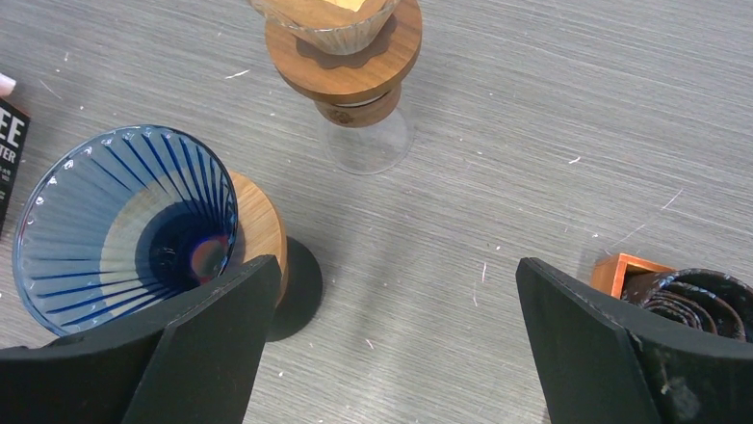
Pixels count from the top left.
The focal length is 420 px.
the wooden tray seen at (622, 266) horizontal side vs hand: right
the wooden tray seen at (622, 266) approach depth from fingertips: 8.8 centimetres
